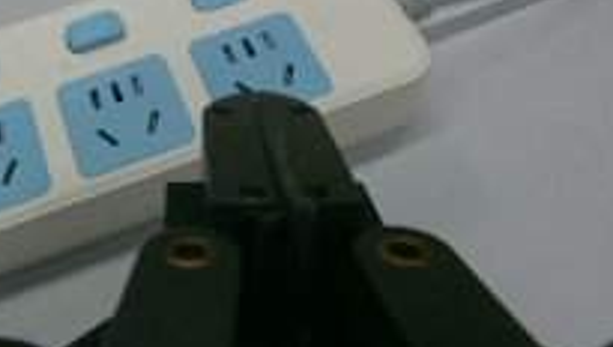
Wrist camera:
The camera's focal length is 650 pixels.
**How far is the white power strip near (139, 103) from me, looking through this camera? Use metres. If it isn't there, say "not visible".**
0.182 meters

